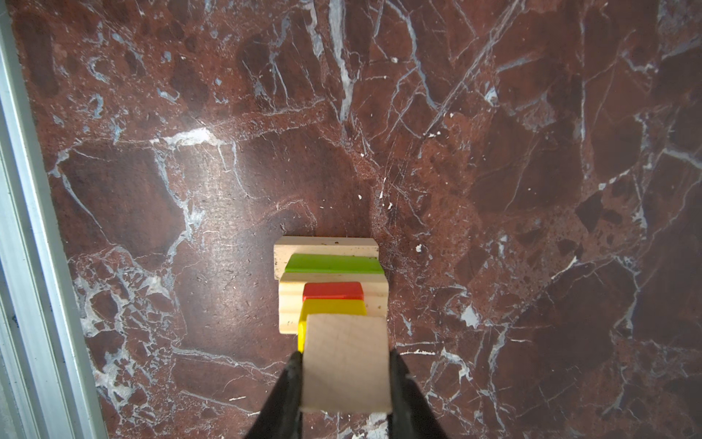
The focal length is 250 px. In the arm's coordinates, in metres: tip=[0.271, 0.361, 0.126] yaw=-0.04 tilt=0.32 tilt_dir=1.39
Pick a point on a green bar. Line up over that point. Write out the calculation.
Green bar: pixel (303, 262)
Spot straight below the gripper: (339, 362)
Offset right in the picture: about -0.020 m
Offset up in the picture: about 0.016 m
Picture right, in the arm's axes = (cos(yaw), sin(yaw)) = (cos(-0.04), sin(-0.04)) = (0.999, -0.040)
Picture up, in the arm's axes = (-sin(yaw), cos(yaw)) = (0.040, 0.999)
Move = offset right * picture right + offset up * picture up = -0.020 * (0.999, -0.040) + 0.016 * (0.040, 0.999) = (-0.019, 0.017) m
Goal = tip + move = (0.271, 0.361) + (-0.019, 0.017) = (0.252, 0.378) m
Distance to move = sqrt((-0.019)^2 + 0.017^2) = 0.025 m
Lined up before moving (within 0.02 m)? 0.025 >= 0.02, so no
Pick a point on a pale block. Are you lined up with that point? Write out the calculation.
Pale block: pixel (347, 351)
Spot straight below the gripper: (339, 362)
Offset right in the picture: about 0.003 m
Offset up in the picture: about 0.010 m
Picture right, in the arm's axes = (cos(yaw), sin(yaw)) = (cos(-0.04), sin(-0.04)) = (0.999, -0.040)
Picture up, in the arm's axes = (-sin(yaw), cos(yaw)) = (0.040, 0.999)
Move = offset right * picture right + offset up * picture up = 0.003 * (0.999, -0.040) + 0.010 * (0.040, 0.999) = (0.003, 0.010) m
Goal = tip + move = (0.271, 0.361) + (0.003, 0.010) = (0.274, 0.371) m
Distance to move = sqrt(0.003^2 + 0.010^2) = 0.010 m
Lined up (within 0.02 m)? 0.010 < 0.02, so yes
